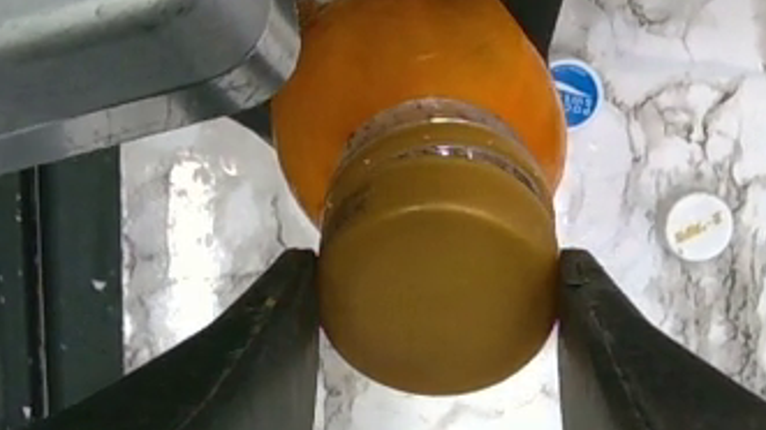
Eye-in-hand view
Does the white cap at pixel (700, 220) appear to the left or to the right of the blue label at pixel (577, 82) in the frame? Right
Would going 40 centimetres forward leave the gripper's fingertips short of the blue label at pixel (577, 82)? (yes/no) No
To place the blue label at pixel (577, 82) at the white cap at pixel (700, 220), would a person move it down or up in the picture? Down
